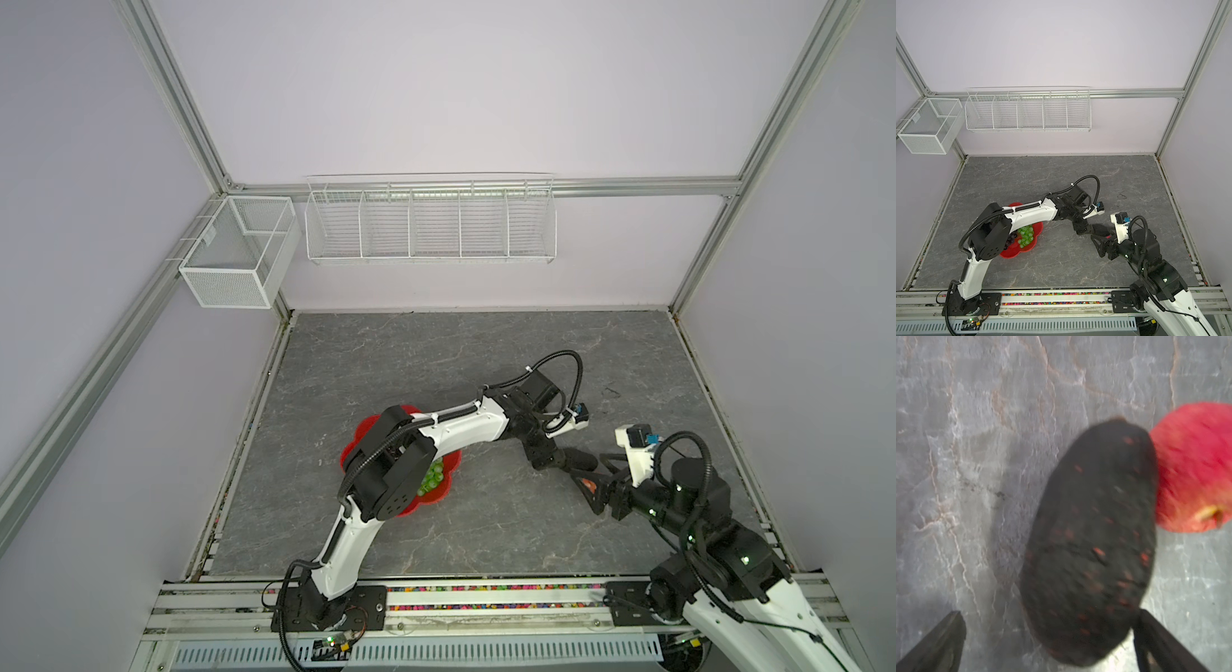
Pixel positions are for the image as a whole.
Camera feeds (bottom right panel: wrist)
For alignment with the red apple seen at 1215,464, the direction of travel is right.
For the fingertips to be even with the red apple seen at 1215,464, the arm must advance 2.0 cm.
